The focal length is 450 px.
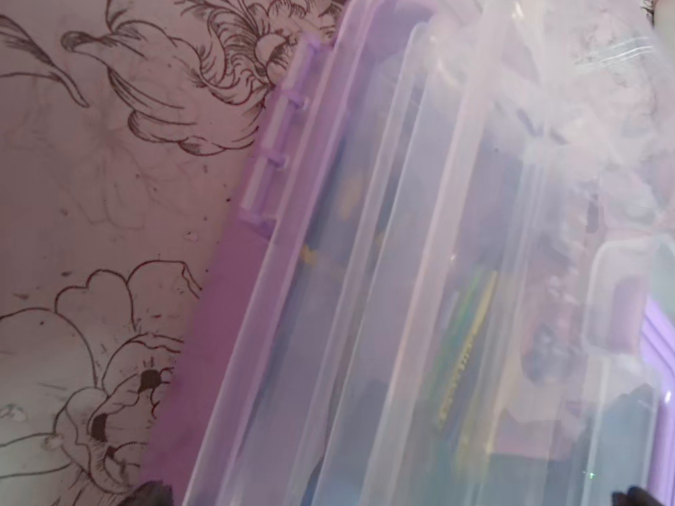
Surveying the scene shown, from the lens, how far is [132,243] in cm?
16.3

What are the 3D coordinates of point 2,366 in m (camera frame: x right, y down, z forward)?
(-0.096, 0.031, 0.145)

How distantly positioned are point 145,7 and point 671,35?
1.400 ft

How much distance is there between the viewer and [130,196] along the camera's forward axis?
16.2 centimetres

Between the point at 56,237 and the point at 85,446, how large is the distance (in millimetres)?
63

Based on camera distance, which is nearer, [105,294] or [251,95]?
[105,294]

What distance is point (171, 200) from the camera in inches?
6.65

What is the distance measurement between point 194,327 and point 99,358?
0.03 metres

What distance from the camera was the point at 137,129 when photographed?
0.16 meters

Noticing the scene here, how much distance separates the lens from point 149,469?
16.3cm

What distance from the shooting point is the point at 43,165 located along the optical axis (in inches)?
5.92

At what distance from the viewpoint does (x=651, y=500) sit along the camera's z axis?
0.268 feet

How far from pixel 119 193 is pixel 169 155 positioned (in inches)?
0.80

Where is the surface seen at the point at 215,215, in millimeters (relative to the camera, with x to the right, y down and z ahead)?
(-44, -13, 177)

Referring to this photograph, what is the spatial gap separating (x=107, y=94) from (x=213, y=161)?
0.123 ft

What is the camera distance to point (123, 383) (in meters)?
0.16

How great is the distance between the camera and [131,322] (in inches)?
6.38

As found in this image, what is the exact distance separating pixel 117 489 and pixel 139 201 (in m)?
0.09

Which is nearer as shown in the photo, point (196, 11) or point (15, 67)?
point (15, 67)

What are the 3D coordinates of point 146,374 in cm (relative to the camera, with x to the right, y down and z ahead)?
(-6.4, 3.9, 16.4)
